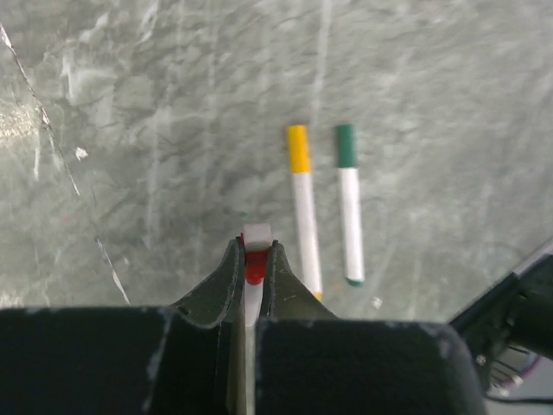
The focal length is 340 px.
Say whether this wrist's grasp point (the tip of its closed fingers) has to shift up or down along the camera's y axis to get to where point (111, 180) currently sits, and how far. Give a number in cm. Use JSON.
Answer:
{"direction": "up", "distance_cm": 3.3}

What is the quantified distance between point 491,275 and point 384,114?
0.240 m

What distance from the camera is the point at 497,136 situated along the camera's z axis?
33.7 cm

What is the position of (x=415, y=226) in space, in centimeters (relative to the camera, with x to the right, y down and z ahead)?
(12.3, 1.4, 29.6)

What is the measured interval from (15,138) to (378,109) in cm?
22.8

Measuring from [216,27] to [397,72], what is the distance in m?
0.147

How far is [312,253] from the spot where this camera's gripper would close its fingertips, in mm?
93

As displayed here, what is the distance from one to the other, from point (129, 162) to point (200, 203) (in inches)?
1.79

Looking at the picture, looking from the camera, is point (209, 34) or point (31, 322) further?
point (209, 34)

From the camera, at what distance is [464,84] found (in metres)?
0.301

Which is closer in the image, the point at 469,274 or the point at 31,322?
the point at 31,322

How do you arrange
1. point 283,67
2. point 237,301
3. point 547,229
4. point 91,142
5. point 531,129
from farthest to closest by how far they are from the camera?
point 547,229 > point 531,129 > point 283,67 > point 91,142 > point 237,301

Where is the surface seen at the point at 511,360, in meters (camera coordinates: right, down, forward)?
(0.290, 0.186, 0.411)

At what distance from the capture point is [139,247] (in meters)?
0.188

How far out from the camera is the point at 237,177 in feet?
0.689

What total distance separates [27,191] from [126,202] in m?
0.044

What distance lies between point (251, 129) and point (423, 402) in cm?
19.4

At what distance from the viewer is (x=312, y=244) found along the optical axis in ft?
0.768

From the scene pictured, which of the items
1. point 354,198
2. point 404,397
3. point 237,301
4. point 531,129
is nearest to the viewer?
point 404,397

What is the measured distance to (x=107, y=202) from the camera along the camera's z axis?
0.177 meters

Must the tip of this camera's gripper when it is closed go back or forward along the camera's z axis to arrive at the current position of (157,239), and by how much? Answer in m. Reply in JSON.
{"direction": "forward", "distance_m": 0.043}

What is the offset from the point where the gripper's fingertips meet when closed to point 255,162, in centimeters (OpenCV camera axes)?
(-0.7, -4.7, 6.5)

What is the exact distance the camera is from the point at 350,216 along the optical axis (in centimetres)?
25.2

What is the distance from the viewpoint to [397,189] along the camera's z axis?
10.98 inches

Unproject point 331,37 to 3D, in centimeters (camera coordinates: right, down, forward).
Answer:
(3.8, -11.7, 22.8)

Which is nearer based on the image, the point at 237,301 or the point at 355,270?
the point at 237,301

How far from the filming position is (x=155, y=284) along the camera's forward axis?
0.195 meters
